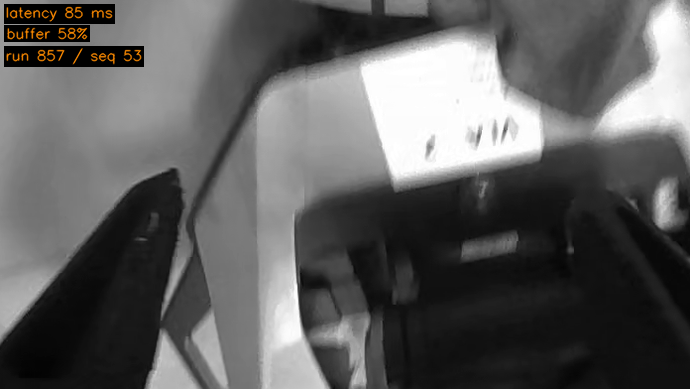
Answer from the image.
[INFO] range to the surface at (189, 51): 641 millimetres
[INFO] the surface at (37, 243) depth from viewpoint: 776 millimetres
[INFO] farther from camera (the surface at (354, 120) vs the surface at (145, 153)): the surface at (145, 153)
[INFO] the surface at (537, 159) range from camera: 446 millimetres
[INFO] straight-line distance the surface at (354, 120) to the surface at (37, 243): 524 millimetres
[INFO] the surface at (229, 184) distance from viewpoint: 465 millimetres
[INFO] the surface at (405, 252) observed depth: 494 millimetres
